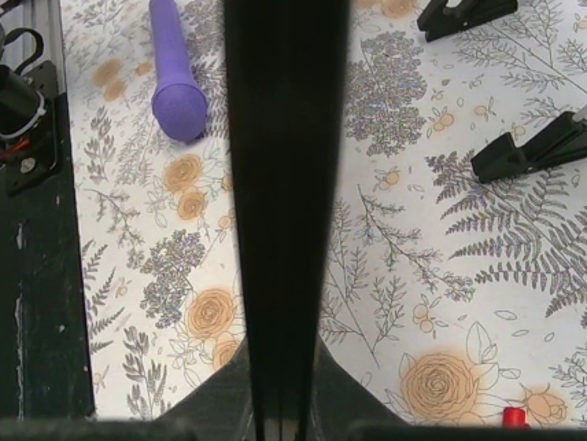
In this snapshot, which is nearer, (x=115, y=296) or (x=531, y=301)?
(x=531, y=301)

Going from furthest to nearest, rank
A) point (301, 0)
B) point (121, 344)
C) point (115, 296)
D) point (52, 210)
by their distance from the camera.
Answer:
1. point (52, 210)
2. point (115, 296)
3. point (121, 344)
4. point (301, 0)

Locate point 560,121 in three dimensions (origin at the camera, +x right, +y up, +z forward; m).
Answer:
(0.157, 0.058, 0.321)

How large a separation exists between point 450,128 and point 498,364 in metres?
0.176

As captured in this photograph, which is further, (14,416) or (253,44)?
(14,416)

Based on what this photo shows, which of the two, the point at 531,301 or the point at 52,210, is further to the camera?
the point at 52,210

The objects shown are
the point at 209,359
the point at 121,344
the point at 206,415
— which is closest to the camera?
the point at 206,415

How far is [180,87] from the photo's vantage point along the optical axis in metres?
0.471

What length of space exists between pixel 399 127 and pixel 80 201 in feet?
1.012

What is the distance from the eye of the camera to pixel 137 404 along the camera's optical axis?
37.5cm

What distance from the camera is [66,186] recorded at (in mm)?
540

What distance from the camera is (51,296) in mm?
468

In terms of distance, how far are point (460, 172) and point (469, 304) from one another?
3.82 inches

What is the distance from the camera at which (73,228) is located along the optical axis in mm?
502

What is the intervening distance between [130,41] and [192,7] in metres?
0.082

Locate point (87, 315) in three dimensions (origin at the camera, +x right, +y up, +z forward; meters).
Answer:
(-0.171, -0.078, 0.439)

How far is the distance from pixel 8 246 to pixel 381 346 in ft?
1.296

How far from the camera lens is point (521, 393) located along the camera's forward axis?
28.4cm

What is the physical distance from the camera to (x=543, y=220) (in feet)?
1.086

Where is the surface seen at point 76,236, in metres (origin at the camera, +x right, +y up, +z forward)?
(-0.201, -0.015, 0.495)

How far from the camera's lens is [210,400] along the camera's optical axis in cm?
8.6

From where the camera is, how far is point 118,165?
1.715 feet

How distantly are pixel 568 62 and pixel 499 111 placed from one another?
0.058 meters
